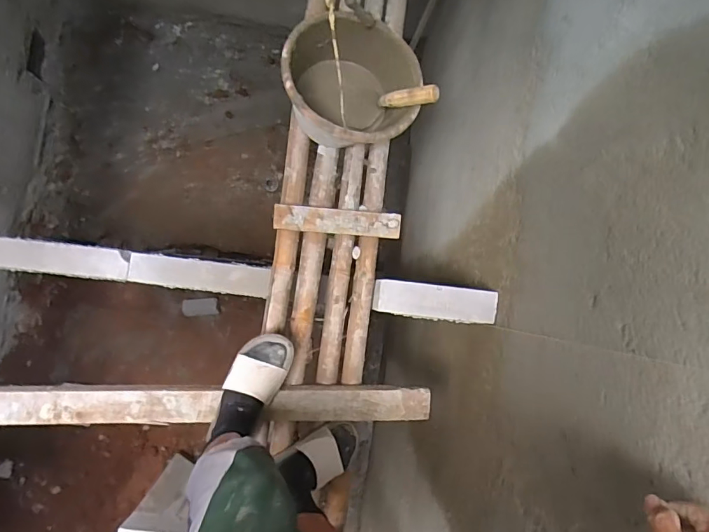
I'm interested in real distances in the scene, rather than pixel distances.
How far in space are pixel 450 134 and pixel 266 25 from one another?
150.9 cm

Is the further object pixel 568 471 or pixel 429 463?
pixel 429 463

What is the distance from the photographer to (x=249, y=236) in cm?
266.8

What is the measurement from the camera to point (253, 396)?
2.894 ft

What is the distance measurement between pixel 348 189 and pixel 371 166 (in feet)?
0.274

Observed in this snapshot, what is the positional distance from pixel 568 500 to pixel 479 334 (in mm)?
480

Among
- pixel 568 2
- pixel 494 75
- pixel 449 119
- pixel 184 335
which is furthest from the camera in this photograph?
pixel 184 335

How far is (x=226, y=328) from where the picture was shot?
2.643 metres

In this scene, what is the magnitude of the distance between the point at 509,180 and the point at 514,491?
66.1 centimetres

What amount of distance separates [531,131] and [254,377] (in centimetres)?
78.2

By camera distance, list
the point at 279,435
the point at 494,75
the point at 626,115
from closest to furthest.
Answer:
the point at 626,115
the point at 279,435
the point at 494,75

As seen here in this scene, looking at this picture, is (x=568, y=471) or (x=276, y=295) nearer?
(x=568, y=471)

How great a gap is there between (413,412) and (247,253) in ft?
6.121

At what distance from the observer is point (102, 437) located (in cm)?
231.8

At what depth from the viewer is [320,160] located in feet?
3.525

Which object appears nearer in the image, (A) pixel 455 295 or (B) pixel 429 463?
(A) pixel 455 295

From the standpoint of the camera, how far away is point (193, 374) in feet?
8.584

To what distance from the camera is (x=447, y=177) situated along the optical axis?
165.2 centimetres

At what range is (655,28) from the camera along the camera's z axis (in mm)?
624

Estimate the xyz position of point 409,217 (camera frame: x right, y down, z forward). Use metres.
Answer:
(0.281, -0.249, 2.319)

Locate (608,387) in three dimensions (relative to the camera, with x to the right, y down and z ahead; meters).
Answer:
(0.349, 0.166, 0.619)

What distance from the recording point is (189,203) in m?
2.659

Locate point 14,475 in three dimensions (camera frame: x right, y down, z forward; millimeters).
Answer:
(-1580, 975, 2105)
